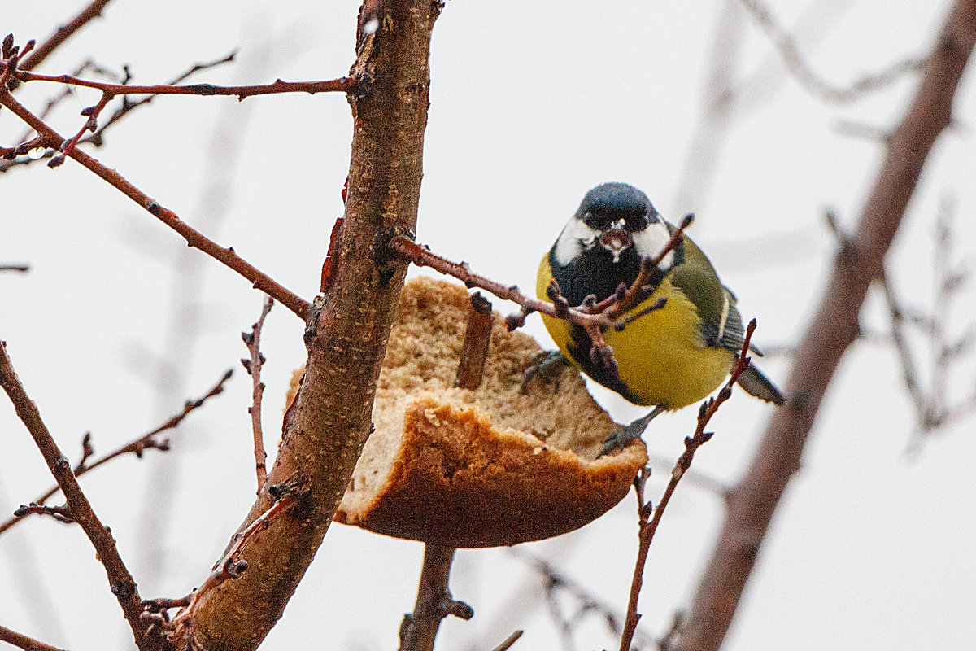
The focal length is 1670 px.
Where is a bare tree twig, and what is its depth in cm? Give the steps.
Position in the image: (257, 390)
Opposite edges: (259, 491), (264, 298)
Size in pixels = √((264 − 259)² + (491 − 298)²) = 193 px
Real size ≈ 5.0 cm
Distance = focal length × real size ÷ size in pixels = 1670 × 5.0 ÷ 193 = 43.3 cm
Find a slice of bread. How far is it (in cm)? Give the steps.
Position in the image: (478, 439)
Opposite edges: (297, 372), (613, 504)
Size in pixels = √((613 − 297)² + (504 − 372)²) = 342 px
Real size ≈ 9.9 cm
Distance = focal length × real size ÷ size in pixels = 1670 × 9.9 ÷ 342 = 48.3 cm
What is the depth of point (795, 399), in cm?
65.5
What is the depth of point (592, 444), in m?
0.543
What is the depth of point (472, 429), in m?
0.467
